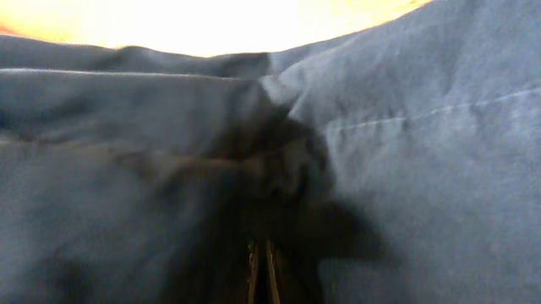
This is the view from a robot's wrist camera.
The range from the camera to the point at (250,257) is 0.077 metres.
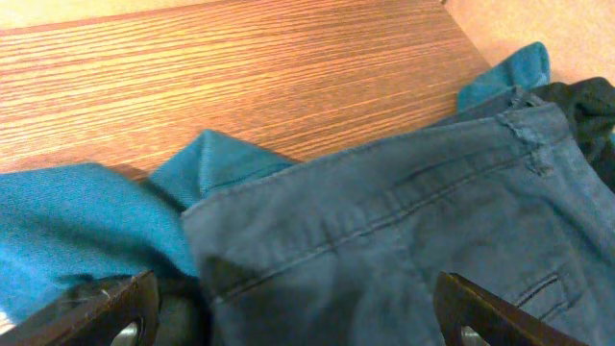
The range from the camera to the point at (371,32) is 0.241 metres.
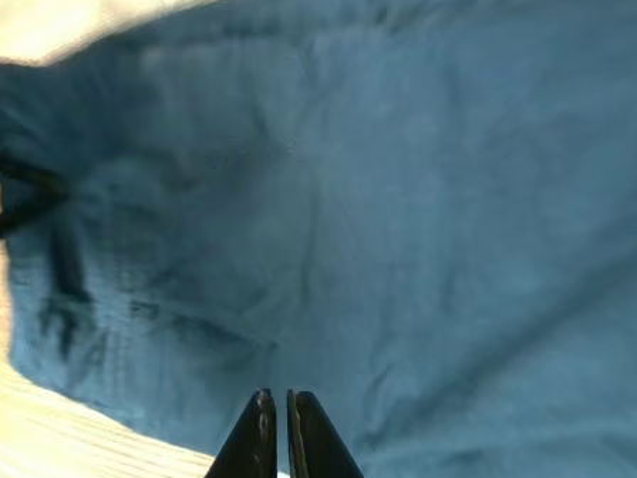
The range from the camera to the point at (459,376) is 0.214 metres.
